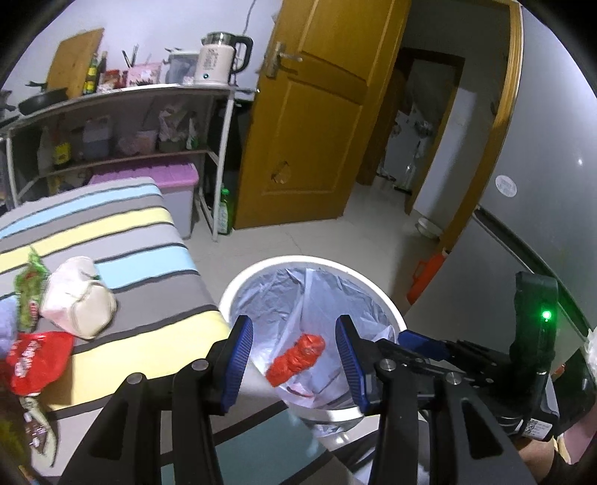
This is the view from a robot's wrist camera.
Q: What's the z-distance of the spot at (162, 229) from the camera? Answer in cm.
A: I'd say 25.9 centimeters.
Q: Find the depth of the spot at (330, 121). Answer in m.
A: Looks like 1.074 meters.
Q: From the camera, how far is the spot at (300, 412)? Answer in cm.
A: The spot at (300, 412) sits about 17.1 centimeters away.
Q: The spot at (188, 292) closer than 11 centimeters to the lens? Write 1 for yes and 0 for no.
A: 0
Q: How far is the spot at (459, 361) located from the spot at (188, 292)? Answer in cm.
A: Around 26.0 centimeters.
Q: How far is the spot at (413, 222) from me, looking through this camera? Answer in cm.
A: The spot at (413, 222) sits about 215.4 centimeters away.
